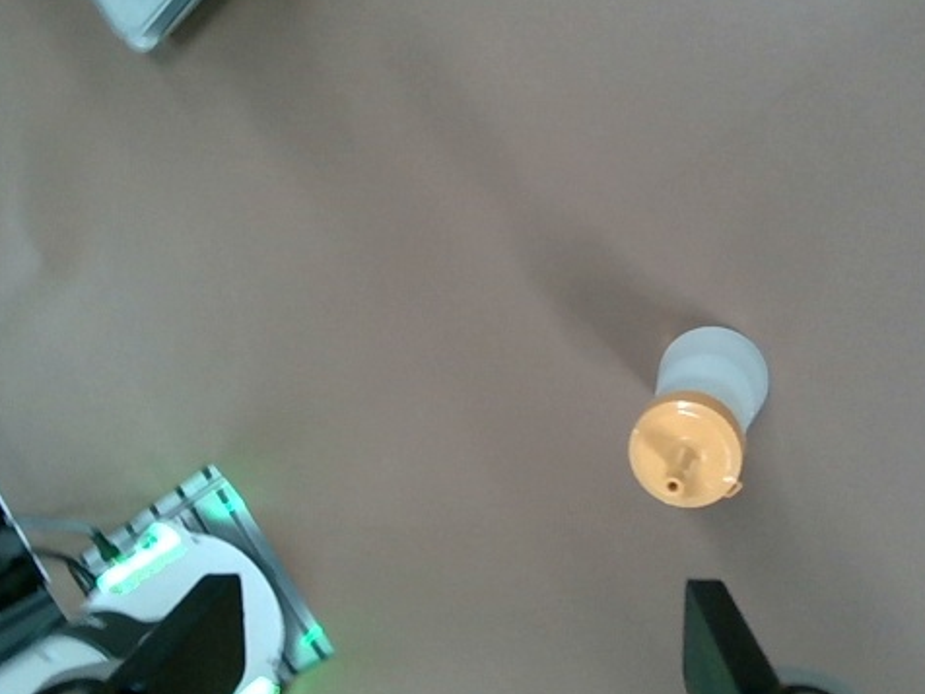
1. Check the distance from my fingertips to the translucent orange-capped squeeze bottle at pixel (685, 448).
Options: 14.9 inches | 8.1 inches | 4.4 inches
8.1 inches
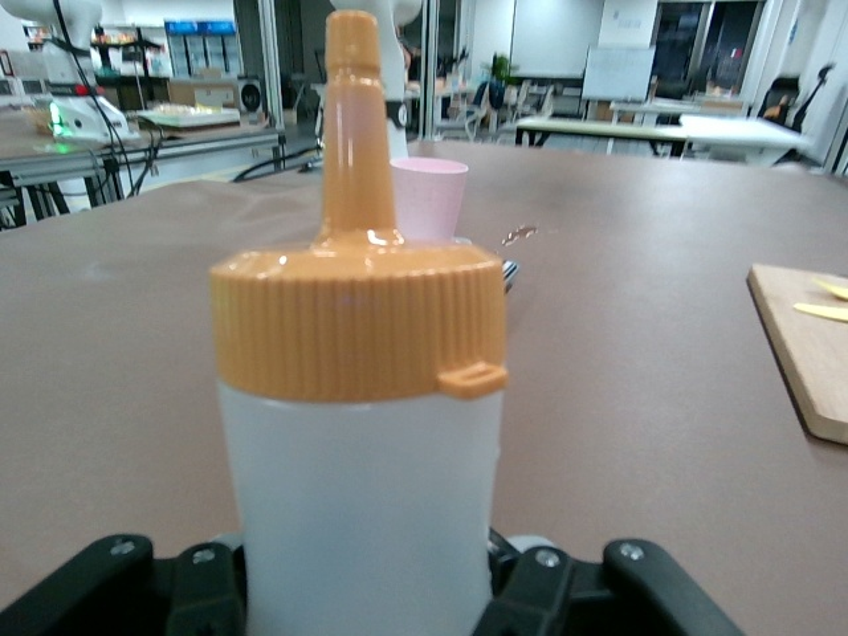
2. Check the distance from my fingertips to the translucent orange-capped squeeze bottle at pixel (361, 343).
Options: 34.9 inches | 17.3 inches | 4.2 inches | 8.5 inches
4.2 inches
